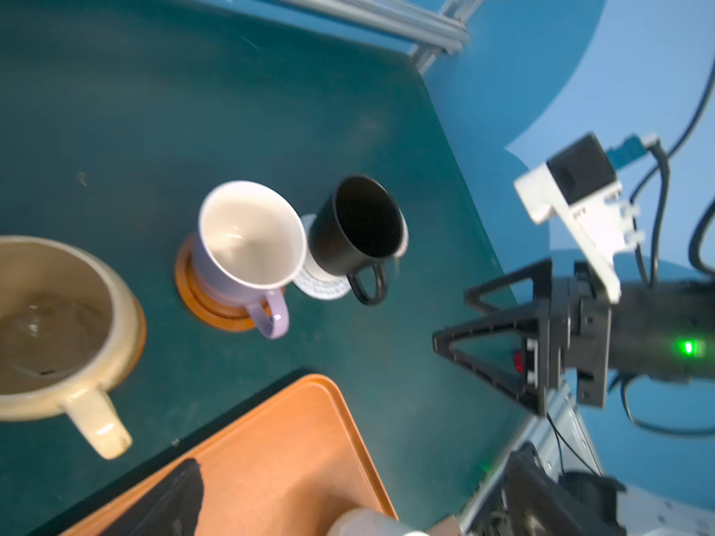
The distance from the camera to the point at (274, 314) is two hundred forty-six millimetres.
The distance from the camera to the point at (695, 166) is four hundred forty-three millimetres.
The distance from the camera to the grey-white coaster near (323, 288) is three hundred sixty-eight millimetres.
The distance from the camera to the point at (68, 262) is one hundred seventy-nine millimetres.
